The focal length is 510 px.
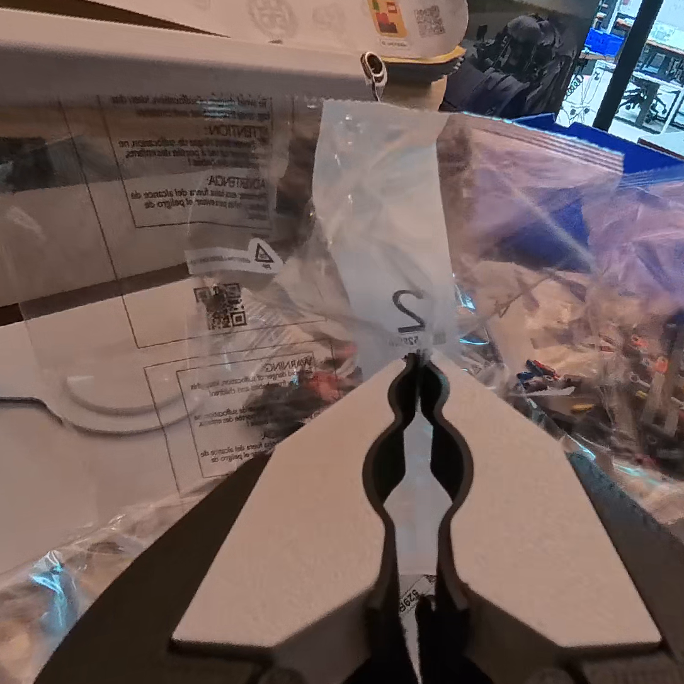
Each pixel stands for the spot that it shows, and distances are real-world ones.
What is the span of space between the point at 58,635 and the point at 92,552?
0.040m

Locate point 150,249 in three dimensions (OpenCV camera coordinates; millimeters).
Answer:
(-77, -36, 236)

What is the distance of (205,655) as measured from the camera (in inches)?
2.41

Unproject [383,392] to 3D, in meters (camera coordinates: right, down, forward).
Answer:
(0.010, 0.012, 0.113)

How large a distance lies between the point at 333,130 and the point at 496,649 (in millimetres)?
137

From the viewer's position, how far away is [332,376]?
15.3cm

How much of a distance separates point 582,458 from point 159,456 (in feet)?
0.748

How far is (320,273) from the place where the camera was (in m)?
0.146

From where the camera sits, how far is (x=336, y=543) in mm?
75

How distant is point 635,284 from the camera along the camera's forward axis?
8.36 inches

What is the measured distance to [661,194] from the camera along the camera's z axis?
0.704ft

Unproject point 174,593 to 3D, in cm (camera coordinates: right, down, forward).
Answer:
(-2.2, 3.5, 7.0)

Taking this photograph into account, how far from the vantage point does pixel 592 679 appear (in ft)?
0.167

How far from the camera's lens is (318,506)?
0.082 meters

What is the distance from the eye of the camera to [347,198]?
0.477 feet

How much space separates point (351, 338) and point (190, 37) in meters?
0.115
